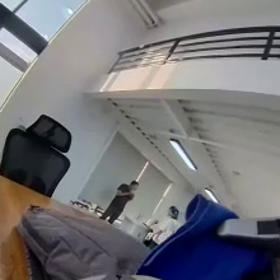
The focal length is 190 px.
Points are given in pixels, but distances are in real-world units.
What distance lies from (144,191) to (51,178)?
4.123 meters

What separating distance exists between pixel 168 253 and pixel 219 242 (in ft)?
0.222

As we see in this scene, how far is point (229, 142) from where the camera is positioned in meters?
3.228

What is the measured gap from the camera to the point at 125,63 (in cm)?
404.1

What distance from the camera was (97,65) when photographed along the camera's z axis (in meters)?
4.101

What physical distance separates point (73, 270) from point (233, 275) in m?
0.247

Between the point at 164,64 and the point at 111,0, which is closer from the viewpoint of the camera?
the point at 164,64

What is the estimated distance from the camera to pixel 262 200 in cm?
412.1

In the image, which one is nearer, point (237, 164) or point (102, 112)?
point (237, 164)

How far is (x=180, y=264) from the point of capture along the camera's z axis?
19.7 centimetres

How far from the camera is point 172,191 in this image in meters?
5.619

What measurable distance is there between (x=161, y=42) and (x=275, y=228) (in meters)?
3.953

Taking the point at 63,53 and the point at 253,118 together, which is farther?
the point at 63,53

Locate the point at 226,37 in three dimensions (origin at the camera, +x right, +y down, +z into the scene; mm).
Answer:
(1271, -1542, 2722)

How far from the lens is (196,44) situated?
2.918 meters

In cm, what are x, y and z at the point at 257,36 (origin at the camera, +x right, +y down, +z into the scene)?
(159.6, -145.4, 239.8)

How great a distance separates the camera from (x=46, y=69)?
11.346ft
